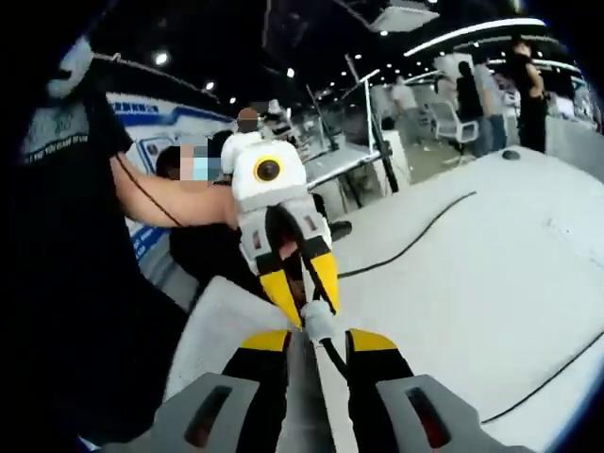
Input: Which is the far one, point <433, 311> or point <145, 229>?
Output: point <145, 229>
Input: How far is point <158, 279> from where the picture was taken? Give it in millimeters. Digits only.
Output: 1163
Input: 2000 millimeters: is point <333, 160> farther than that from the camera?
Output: no
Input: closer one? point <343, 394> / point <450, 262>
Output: point <343, 394>
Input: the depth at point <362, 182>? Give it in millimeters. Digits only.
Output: 2407
